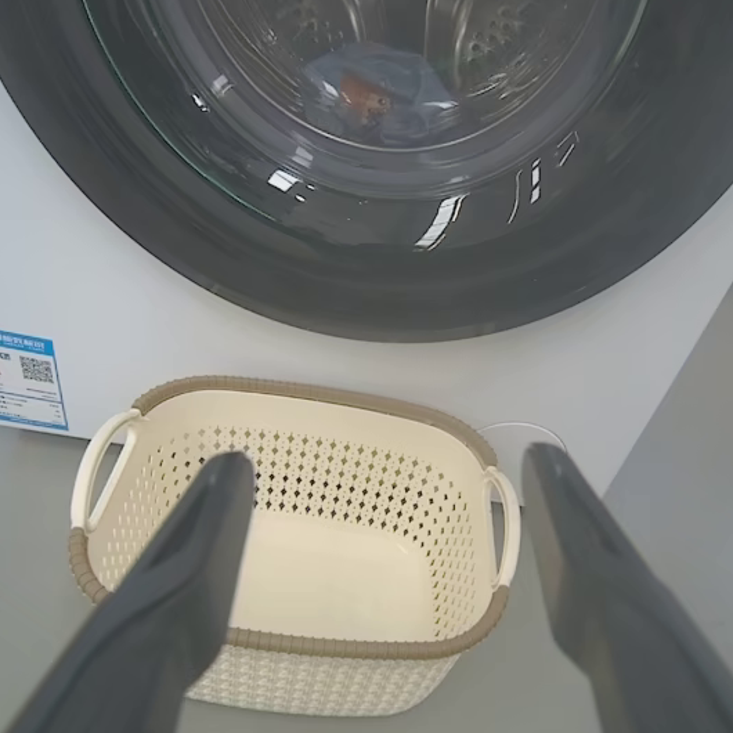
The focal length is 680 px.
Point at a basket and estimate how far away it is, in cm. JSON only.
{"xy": [372, 589], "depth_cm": 55.4}
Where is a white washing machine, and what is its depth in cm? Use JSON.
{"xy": [367, 119], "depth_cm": 43.8}
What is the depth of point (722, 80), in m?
0.371
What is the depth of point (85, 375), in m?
0.534
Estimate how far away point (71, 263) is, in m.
0.470
